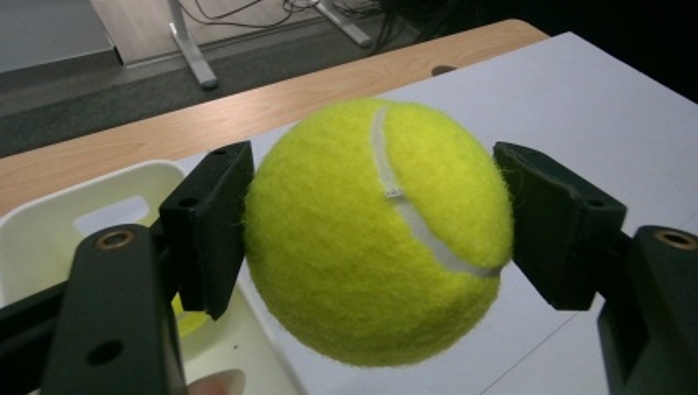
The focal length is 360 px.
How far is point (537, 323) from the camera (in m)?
0.272
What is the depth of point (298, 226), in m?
0.078
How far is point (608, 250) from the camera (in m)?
0.077
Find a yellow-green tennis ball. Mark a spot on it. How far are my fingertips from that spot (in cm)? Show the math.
Where the fingertips would meet: pixel (364, 182), depth ~ 10.8 cm
Yellow-green tennis ball: pixel (379, 231), depth ~ 7.2 cm
Forward = object depth - fingertip depth = 7.2 - 10.8 = -3.6 cm
Right of the fingertips ~ 0.1 cm
Down from the fingertips ~ 1.1 cm
Distance = sqrt(forward**2 + right**2 + down**2) = sqrt((-3.6)**2 + 0.1**2 + 1.1**2) = 3.8 cm
